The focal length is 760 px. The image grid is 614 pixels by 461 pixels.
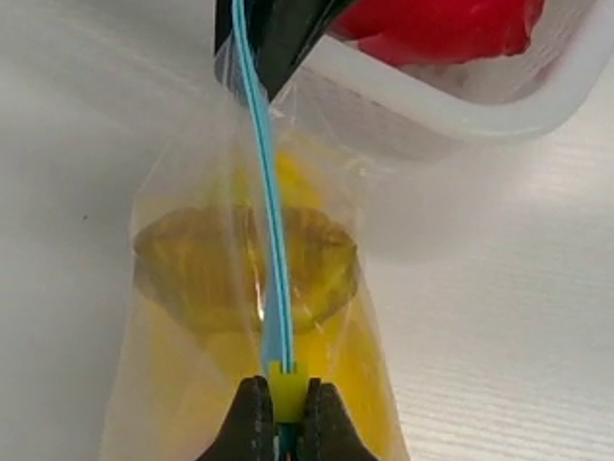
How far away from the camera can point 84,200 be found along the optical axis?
34.2cm

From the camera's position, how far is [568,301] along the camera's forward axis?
328 mm

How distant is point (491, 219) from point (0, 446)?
23.2cm

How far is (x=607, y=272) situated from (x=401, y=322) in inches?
3.75

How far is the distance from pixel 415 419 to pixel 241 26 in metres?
0.194

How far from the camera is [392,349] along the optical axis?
31.9 centimetres

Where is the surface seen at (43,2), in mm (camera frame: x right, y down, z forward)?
(-129, -110, 380)

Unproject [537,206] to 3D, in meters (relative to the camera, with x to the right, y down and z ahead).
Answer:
(0.104, -0.010, 0.345)

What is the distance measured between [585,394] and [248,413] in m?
0.234

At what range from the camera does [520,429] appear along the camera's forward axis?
308mm

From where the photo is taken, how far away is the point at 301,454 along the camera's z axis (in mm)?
105

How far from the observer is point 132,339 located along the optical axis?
1.027 ft

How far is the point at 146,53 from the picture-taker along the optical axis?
0.370m

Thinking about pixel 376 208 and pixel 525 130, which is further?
pixel 376 208

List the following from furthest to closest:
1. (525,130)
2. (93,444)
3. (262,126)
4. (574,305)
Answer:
(574,305) > (93,444) > (525,130) > (262,126)

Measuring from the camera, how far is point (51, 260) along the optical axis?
332 mm

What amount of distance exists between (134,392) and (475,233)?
0.537ft

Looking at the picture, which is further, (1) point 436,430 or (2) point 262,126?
(1) point 436,430

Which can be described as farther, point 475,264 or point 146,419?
point 475,264

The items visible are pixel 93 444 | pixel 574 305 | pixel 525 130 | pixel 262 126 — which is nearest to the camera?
pixel 262 126

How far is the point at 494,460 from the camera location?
30.3 centimetres

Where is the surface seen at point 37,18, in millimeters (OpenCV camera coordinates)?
(-131, -102, 377)
